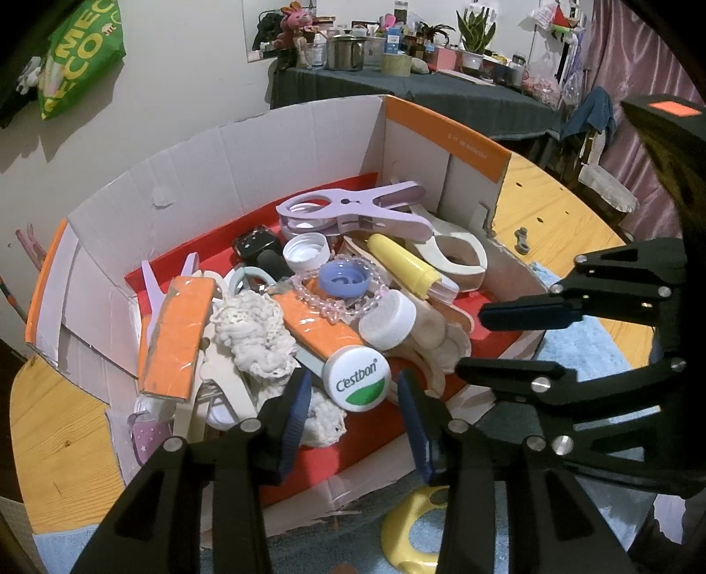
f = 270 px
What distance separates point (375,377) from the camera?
124 mm, roughly.

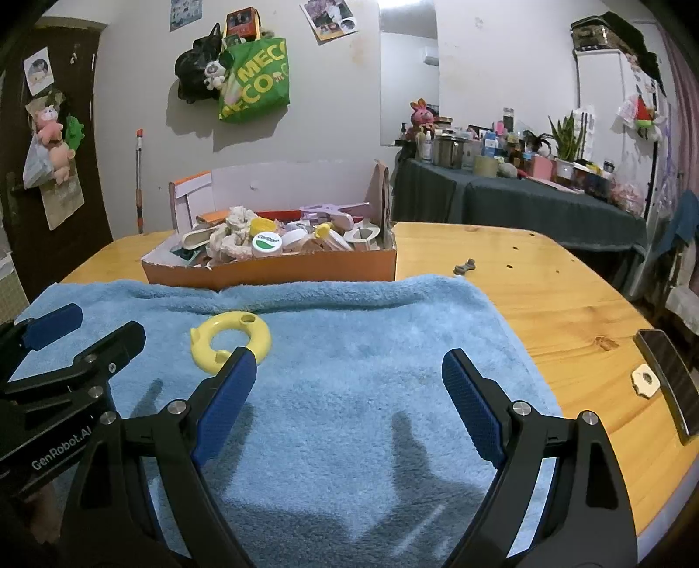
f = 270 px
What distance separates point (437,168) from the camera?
858 mm, roughly.

